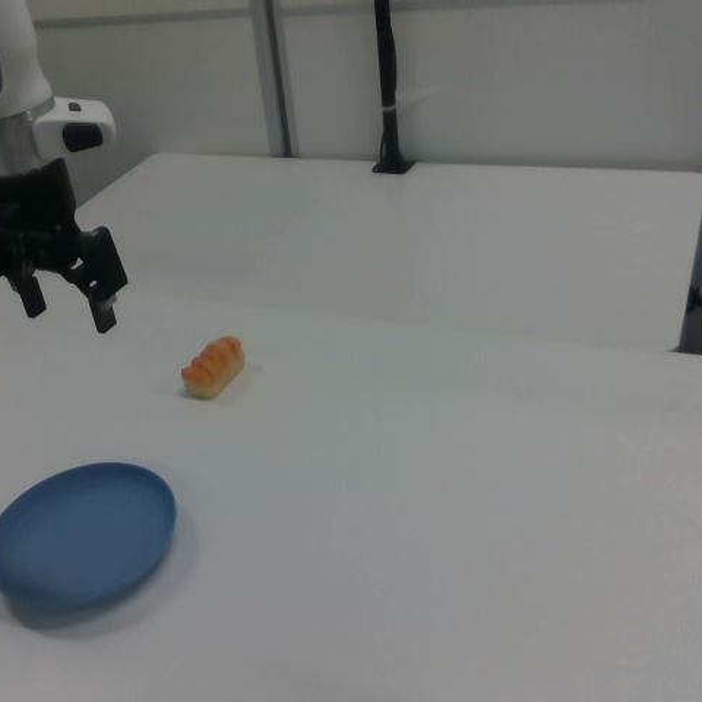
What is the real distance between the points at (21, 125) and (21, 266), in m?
0.156
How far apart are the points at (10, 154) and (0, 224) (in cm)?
7.5
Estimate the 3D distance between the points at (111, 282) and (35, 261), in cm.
8.1
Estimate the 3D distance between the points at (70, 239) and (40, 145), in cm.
9.0
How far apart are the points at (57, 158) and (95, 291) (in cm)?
12.2
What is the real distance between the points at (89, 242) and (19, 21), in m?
0.185
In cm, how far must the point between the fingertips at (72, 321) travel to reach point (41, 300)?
4.6
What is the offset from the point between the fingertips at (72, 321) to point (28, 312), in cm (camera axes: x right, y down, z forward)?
-4.5, -0.9, 1.0
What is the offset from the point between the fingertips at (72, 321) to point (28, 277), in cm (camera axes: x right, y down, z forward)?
-4.3, -4.3, 0.2
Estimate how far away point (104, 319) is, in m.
0.827
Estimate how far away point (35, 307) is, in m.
0.881
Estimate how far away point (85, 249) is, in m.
0.776
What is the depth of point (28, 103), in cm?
71.8
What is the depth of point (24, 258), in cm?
81.6
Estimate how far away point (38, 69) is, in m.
0.731
